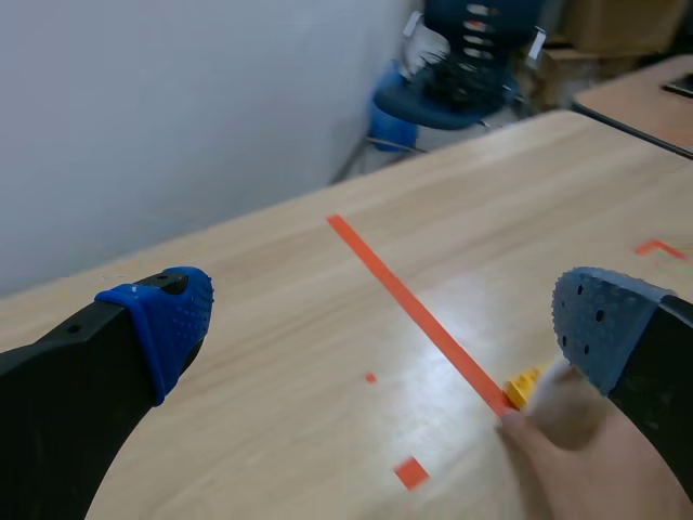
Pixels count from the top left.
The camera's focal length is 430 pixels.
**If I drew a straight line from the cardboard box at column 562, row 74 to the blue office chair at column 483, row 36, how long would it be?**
My estimate is 0.68 m.

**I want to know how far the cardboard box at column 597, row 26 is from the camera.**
Roughly 1.73 m from the viewpoint.

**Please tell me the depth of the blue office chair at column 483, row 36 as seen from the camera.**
Maybe 1.45 m.

